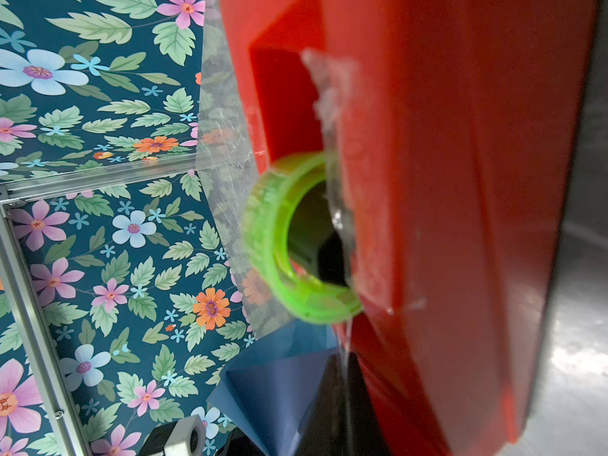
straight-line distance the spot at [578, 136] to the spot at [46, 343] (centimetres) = 86.4
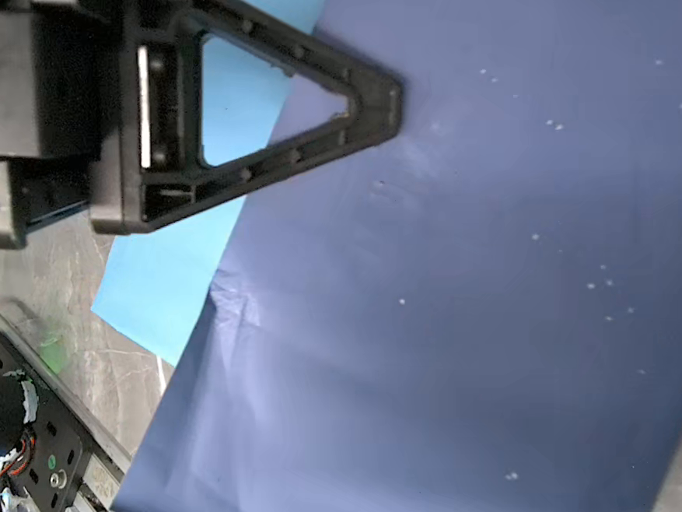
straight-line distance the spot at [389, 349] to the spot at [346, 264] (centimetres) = 2.6
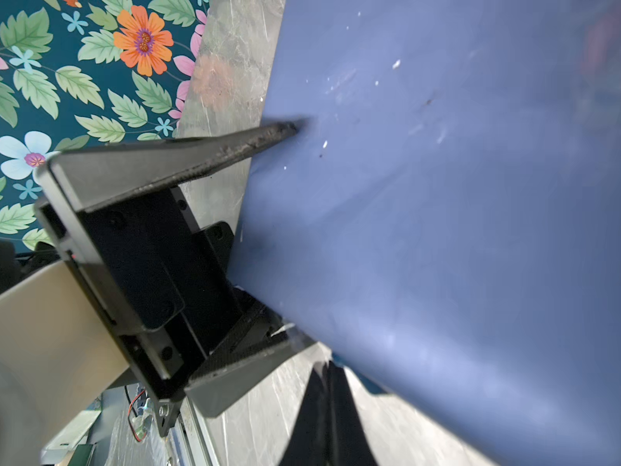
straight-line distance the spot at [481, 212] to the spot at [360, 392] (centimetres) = 13.9
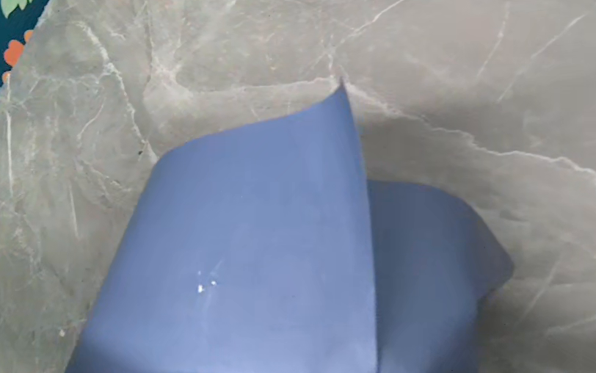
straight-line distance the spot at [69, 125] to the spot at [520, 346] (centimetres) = 39.2
